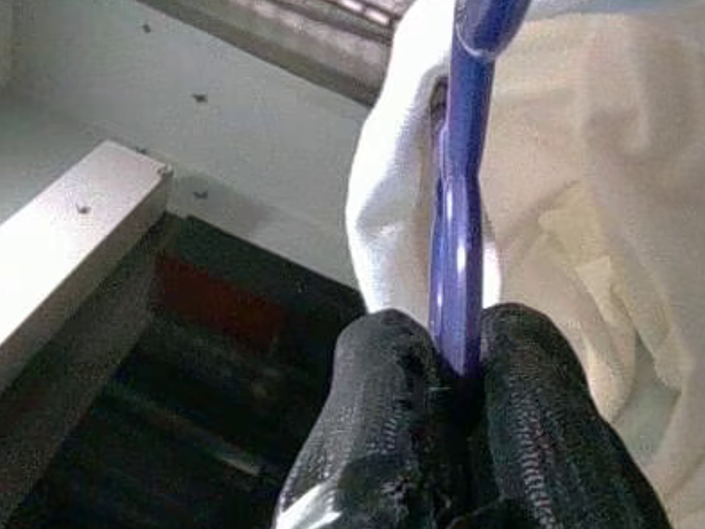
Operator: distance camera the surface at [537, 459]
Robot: Around 63 millimeters.
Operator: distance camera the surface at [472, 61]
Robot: Around 77 millimeters.
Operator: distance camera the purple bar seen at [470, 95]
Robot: Around 79 millimeters.
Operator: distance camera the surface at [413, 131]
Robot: Around 115 millimeters.
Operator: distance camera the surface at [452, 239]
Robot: Around 84 millimeters.
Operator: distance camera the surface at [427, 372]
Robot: Around 77 millimeters.
